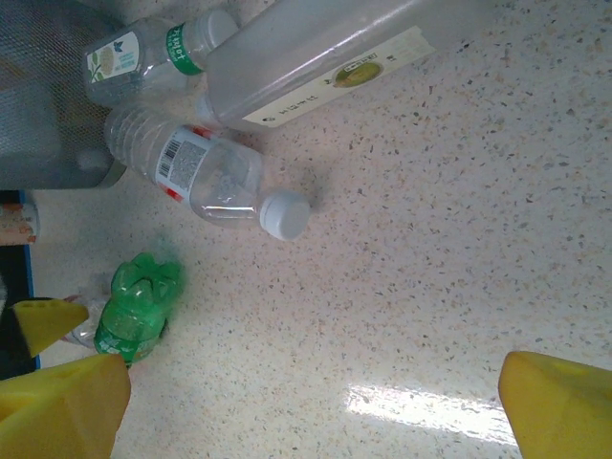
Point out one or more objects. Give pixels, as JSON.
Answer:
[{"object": "clear ribbed bottle", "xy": [216, 177]}]

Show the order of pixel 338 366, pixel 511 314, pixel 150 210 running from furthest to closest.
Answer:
pixel 150 210
pixel 338 366
pixel 511 314

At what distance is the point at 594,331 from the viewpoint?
0.174 metres

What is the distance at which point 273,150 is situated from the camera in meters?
0.296

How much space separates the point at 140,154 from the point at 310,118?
14.2 cm

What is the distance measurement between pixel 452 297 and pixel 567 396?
0.485ft

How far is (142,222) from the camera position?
1.404 ft

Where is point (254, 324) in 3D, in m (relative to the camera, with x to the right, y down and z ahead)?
(-0.045, 0.078, 0.318)

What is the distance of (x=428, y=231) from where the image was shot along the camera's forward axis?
0.222m

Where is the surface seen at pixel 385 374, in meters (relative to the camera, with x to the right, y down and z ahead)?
(0.051, 0.092, 0.243)

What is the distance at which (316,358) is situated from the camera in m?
0.279

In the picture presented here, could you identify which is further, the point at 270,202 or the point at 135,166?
the point at 135,166

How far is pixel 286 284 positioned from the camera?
293mm

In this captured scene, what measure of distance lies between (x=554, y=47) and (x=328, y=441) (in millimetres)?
281

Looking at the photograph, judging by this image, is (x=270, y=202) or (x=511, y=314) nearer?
(x=511, y=314)

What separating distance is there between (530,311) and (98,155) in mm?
419

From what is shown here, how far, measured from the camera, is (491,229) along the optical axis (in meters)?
0.200

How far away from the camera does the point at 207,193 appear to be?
255mm
